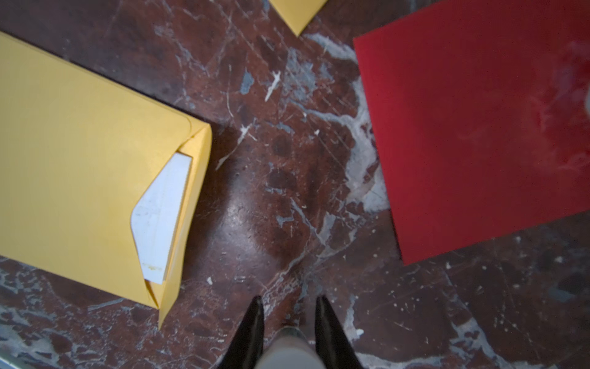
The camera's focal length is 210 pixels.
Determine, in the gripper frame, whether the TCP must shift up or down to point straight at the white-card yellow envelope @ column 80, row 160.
up
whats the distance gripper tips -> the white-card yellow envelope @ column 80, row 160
118 millimeters
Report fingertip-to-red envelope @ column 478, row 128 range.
114 millimeters
